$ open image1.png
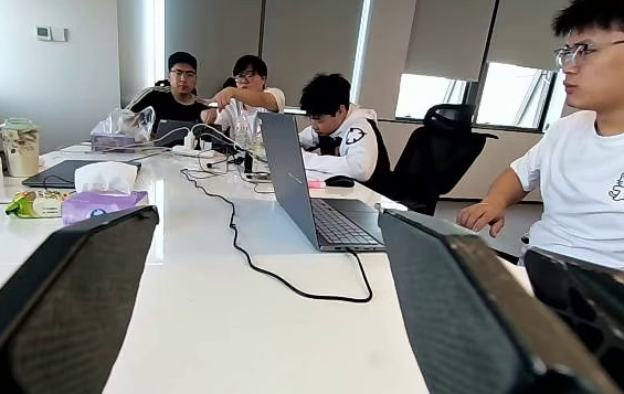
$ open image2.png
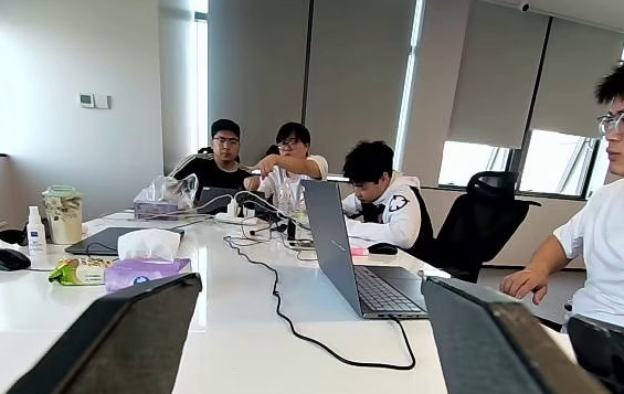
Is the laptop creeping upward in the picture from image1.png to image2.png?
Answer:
no
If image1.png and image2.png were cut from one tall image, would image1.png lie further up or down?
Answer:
down
